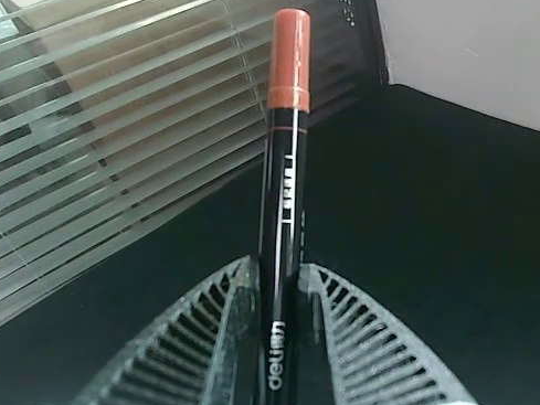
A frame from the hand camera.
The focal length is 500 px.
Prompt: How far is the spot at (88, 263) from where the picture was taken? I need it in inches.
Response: 24.6 in

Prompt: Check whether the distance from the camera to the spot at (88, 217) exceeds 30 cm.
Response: yes

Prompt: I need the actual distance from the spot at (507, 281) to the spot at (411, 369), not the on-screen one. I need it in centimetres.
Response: 36.8 cm

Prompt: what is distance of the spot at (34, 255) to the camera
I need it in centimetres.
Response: 59.4 cm

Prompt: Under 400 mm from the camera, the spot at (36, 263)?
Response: no

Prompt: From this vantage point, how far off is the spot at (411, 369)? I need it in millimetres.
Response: 95 mm

